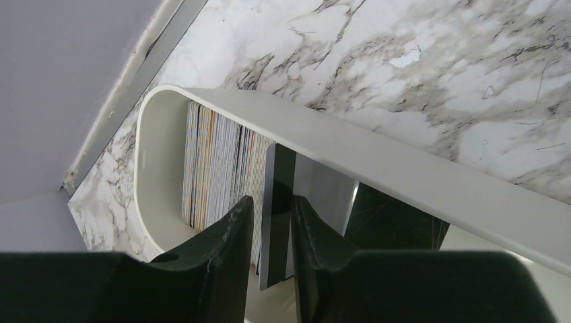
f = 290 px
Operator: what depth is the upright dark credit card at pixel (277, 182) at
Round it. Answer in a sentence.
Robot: In camera coordinates, the upright dark credit card at pixel (277, 182) has a depth of 5 inches.
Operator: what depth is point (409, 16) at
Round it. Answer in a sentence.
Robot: In camera coordinates, point (409, 16) has a depth of 6 inches.
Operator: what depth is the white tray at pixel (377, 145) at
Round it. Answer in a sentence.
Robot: In camera coordinates, the white tray at pixel (377, 145) has a depth of 6 inches.
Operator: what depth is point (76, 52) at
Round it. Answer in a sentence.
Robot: In camera coordinates, point (76, 52) has a depth of 10 inches.
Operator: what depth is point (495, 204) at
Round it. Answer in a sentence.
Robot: In camera coordinates, point (495, 204) has a depth of 4 inches.
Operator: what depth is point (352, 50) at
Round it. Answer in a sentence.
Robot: In camera coordinates, point (352, 50) has a depth of 7 inches.
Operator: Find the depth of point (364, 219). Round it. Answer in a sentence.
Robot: Along the camera's viewing axis, point (364, 219) is 7 inches out.
